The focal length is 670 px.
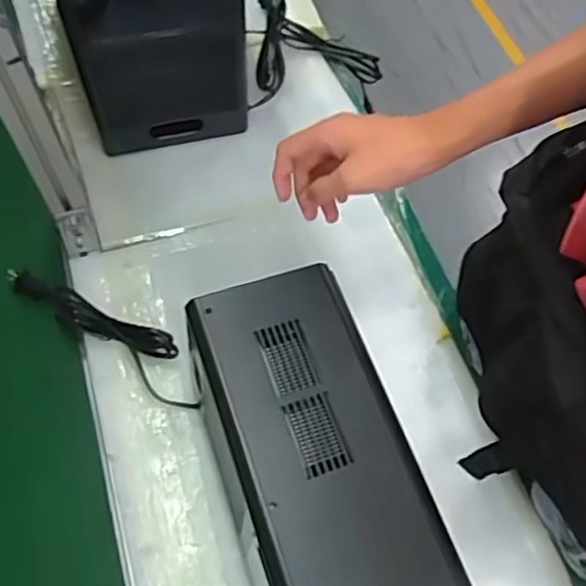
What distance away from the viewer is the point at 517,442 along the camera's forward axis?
0.507 meters

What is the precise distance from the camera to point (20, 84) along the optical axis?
61.4 centimetres

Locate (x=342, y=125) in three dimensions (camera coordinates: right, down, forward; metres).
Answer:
(0.039, -0.130, 0.508)

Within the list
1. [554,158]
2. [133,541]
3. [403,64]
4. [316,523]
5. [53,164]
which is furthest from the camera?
[403,64]

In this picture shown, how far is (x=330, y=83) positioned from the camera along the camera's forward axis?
937 millimetres

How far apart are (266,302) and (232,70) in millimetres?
363

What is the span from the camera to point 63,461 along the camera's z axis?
1.170 meters

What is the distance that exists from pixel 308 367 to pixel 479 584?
31.1cm

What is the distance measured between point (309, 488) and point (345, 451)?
40 millimetres

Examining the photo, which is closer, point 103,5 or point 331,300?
point 331,300

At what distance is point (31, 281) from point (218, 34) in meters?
0.360

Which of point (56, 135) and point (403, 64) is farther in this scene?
point (403, 64)

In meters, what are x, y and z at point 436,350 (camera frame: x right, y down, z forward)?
(0.166, 0.065, 0.778)

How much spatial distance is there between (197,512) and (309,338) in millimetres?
246

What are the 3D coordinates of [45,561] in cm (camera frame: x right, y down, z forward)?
(-42.5, 45.8, 119.2)

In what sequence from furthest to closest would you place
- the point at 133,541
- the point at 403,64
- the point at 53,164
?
the point at 403,64
the point at 53,164
the point at 133,541

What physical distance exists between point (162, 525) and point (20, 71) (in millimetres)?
452

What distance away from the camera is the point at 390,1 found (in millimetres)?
2058

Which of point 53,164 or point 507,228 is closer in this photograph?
point 507,228

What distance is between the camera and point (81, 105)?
0.920 metres

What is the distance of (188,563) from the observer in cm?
66.6

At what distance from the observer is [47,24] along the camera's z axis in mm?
962

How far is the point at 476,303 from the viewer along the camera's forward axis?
22.21 inches
